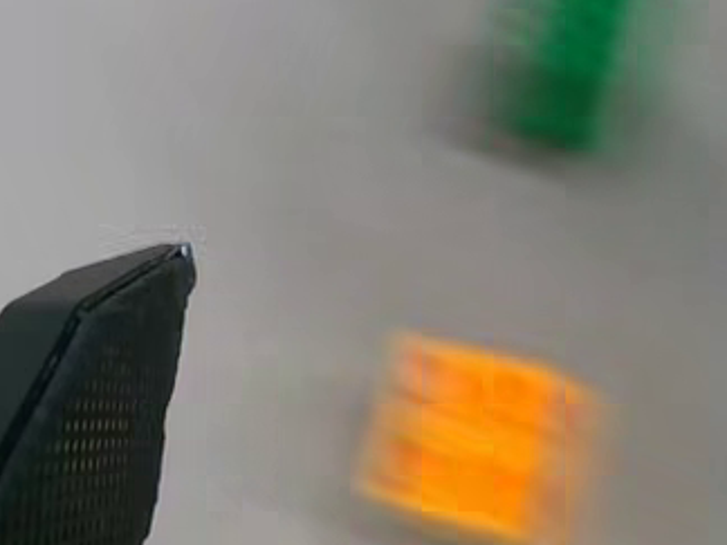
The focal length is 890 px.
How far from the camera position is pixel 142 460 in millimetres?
87

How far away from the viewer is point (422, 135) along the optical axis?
0.206 m

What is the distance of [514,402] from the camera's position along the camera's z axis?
0.158 meters

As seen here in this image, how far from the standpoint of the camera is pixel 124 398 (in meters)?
0.082

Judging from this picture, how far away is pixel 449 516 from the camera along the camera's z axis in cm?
15.4

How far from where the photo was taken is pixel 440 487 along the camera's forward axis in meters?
0.155

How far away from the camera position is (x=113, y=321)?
3.13 inches

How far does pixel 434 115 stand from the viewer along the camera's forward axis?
20.8 cm

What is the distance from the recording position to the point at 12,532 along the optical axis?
6.3cm
